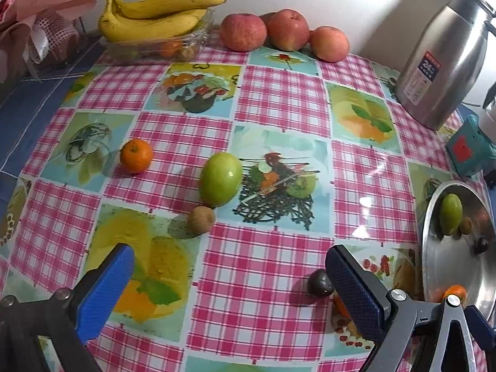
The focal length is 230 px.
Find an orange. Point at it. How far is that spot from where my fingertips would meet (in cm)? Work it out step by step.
Where the fingertips would meet: pixel (227, 237), depth ≈ 13.1 cm
Orange: pixel (136, 155), depth ≈ 21.9 cm
Ahead = object depth − fingertip depth = 21.9 − 13.1 = 8.8 cm
Right of the fingertips ≈ -9.2 cm
Down from the fingertips ≈ -5.7 cm
Total distance = √(ahead² + right² + down²) = √(8.8² + (-9.2)² + (-5.7)²) = 13.9 cm
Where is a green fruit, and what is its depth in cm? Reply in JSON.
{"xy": [221, 179], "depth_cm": 19.8}
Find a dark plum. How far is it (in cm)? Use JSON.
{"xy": [320, 283], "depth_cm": 16.9}
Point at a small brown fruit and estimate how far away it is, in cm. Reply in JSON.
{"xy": [201, 220], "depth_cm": 19.6}
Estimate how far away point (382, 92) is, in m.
0.319
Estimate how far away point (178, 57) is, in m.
0.328
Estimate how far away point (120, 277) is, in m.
0.088
